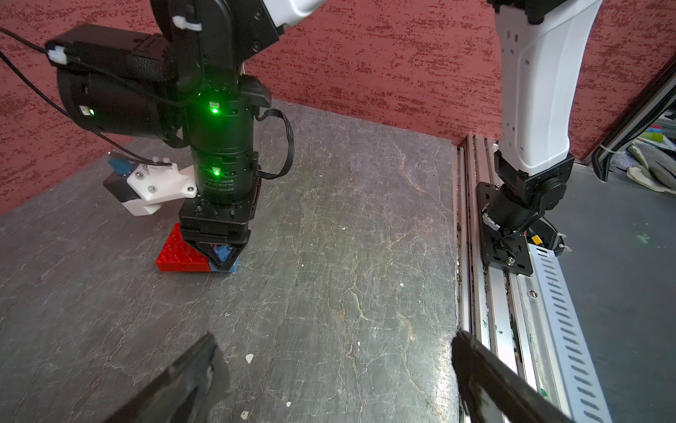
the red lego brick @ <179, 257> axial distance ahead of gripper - 19 centimetres
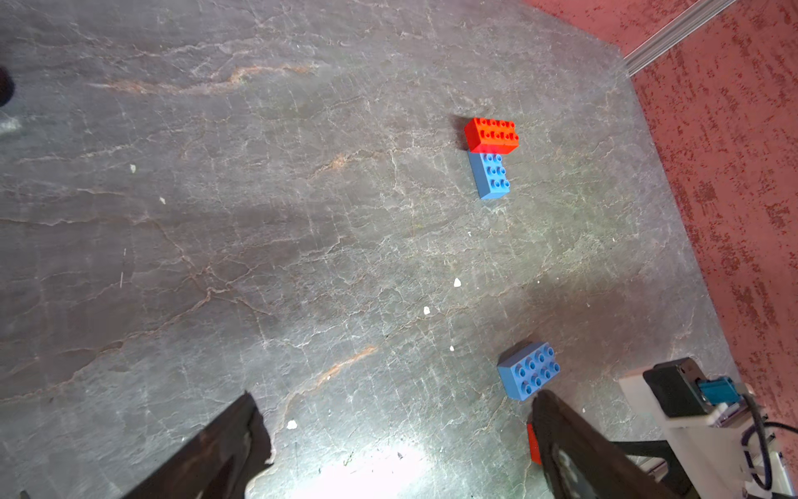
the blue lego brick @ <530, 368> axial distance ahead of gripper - 14 centimetres
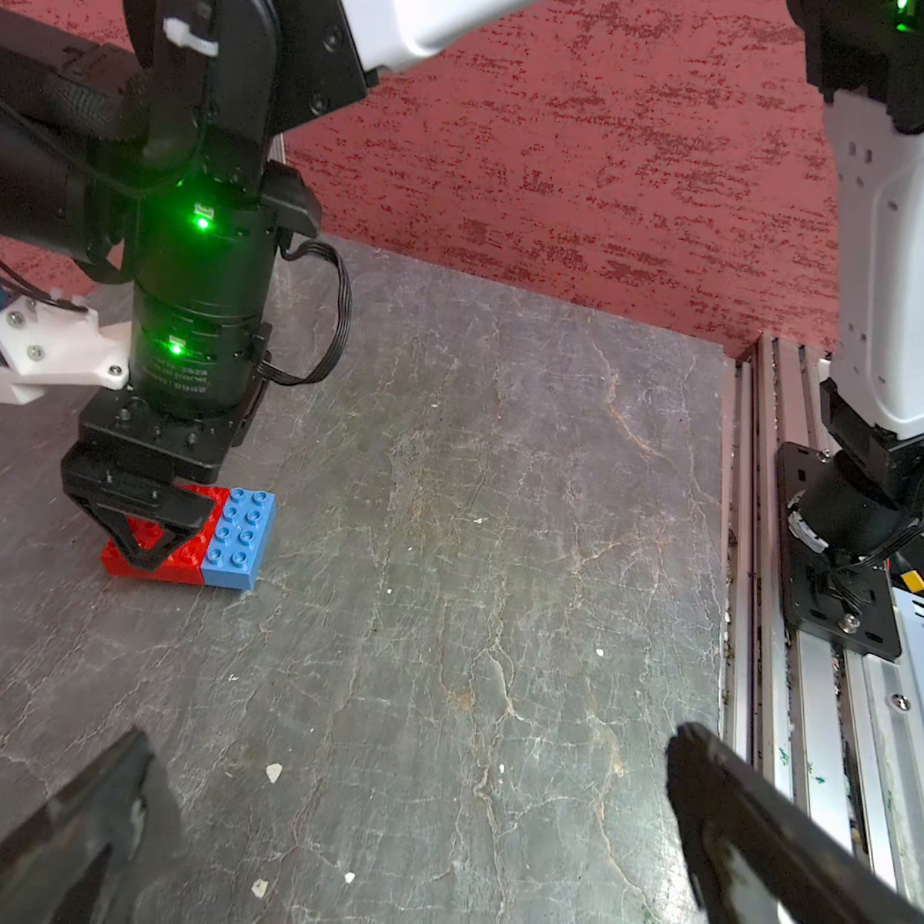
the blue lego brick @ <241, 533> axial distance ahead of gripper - 23 centimetres
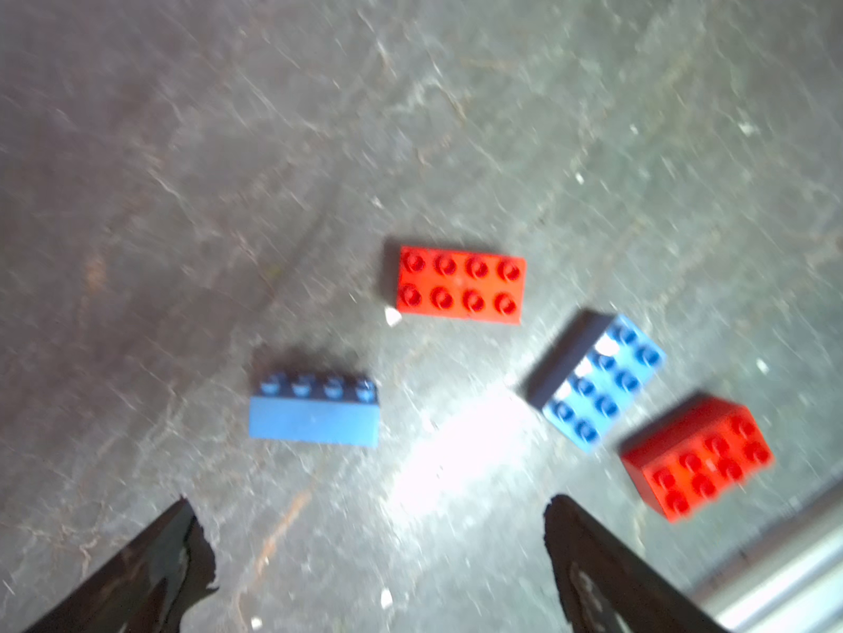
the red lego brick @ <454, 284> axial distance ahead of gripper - 11 centimetres
